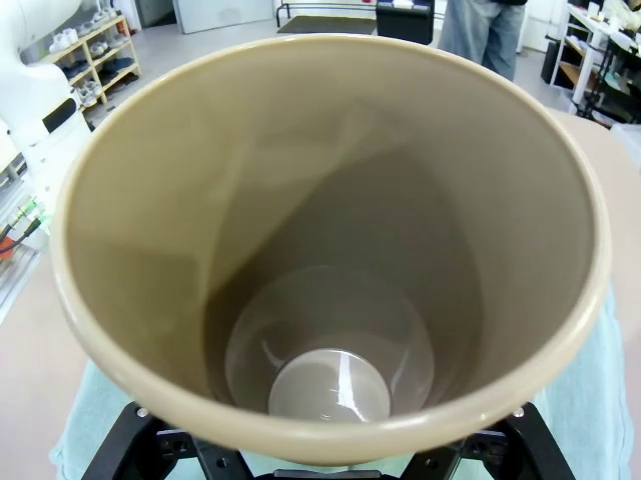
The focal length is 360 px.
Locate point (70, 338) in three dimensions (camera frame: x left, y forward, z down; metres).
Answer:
(0.186, 0.214, 0.066)

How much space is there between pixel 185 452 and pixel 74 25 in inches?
132.30

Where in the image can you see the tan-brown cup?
[331,389]

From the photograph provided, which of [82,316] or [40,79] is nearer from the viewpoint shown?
[82,316]

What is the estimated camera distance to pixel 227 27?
3365 millimetres

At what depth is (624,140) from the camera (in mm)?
1412

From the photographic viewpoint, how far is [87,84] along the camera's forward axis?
2.20m

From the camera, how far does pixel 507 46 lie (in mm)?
1278

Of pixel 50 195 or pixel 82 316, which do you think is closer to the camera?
pixel 82 316

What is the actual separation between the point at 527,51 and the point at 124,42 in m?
3.71

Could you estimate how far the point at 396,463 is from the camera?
0.513 ft

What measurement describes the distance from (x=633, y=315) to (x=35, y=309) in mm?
472

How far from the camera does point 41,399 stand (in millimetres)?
183

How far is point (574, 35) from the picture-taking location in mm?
1911

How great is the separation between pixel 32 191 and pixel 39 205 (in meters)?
0.03

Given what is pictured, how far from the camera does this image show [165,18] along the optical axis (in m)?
3.83

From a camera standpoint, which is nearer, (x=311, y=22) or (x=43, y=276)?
(x=43, y=276)

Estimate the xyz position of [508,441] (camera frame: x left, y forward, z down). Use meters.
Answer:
(-0.049, 0.079, 0.052)
